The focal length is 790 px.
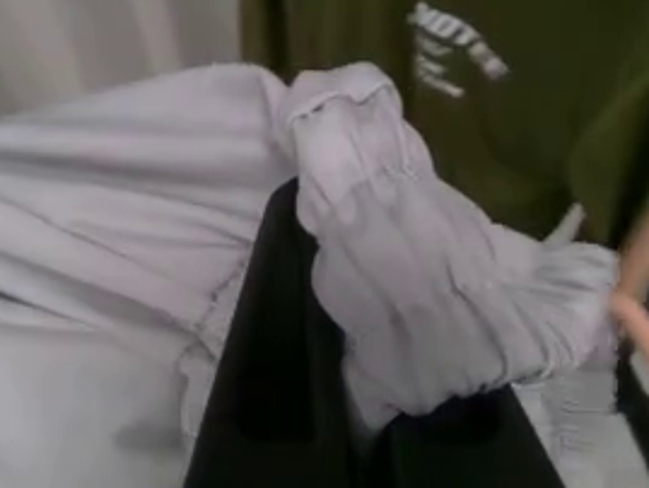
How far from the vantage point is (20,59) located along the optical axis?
135.1 cm

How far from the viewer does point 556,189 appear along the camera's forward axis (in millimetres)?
612

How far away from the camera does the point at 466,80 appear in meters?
0.60

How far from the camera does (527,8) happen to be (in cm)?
51.4

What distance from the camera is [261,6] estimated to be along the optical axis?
2.363 ft

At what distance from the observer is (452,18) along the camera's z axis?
0.57 metres

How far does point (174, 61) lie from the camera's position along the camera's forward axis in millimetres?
1409
